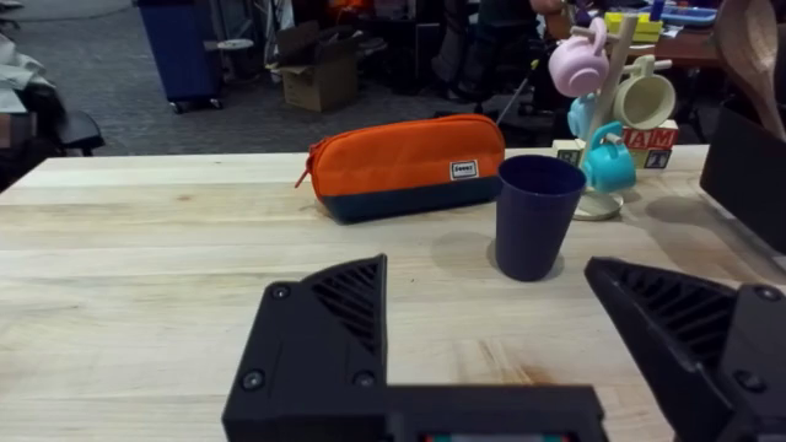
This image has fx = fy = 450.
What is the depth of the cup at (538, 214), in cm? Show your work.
True span: about 11.7 cm
Opposite edges: (534, 280), (543, 156)
Span in the image = sqrt((543 - 534)^2 + (280 - 156)^2) = 124 px
Depth = focal length * true span / span in the image = 450 * 11.7 / 124 = 42.5 cm
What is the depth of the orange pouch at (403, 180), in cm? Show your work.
True span: about 10.2 cm
Opposite edges: (395, 124), (409, 213)
Span in the image = sqrt((409 - 395)^2 + (213 - 124)^2) = 90 px
Depth = focal length * true span / span in the image = 450 * 10.2 / 90 = 51.0 cm
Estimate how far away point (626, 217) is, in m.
0.517
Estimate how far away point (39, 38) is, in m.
4.919
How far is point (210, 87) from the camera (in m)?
2.984
